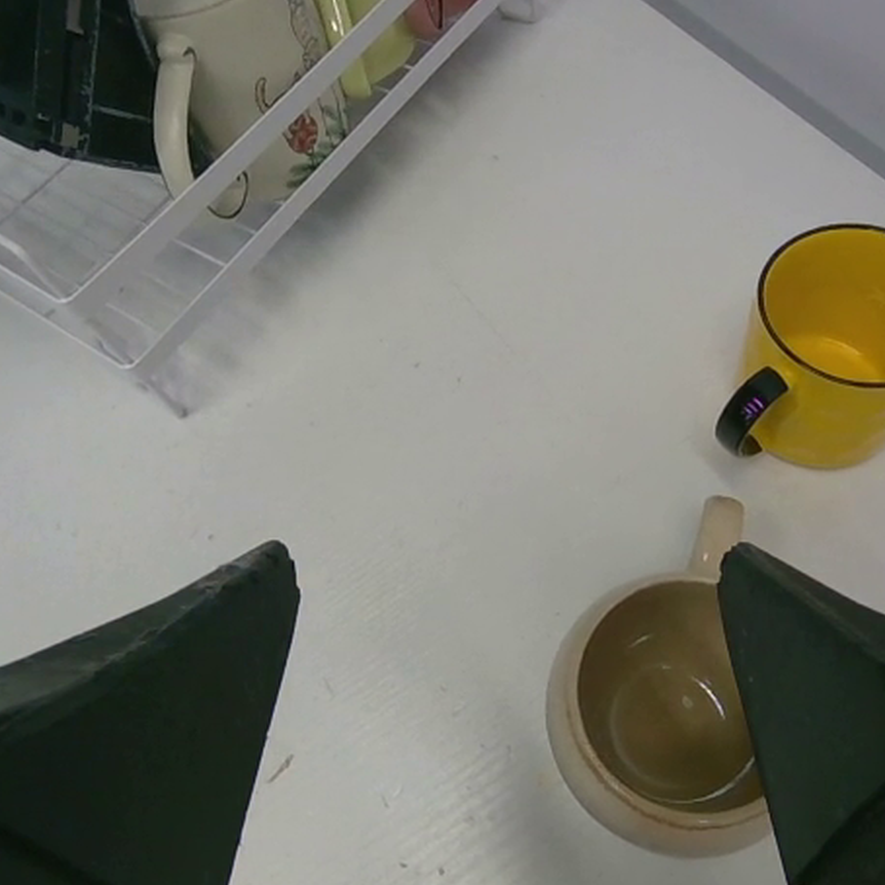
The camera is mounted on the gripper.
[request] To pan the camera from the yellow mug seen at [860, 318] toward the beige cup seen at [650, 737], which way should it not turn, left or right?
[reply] Right
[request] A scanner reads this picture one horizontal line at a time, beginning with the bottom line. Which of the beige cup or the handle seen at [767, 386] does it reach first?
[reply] The beige cup
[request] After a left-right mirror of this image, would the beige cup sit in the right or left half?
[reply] Left
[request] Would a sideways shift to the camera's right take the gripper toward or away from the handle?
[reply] Toward
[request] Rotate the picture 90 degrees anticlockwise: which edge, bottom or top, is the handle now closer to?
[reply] Top
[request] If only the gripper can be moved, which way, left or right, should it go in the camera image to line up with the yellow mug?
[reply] Right
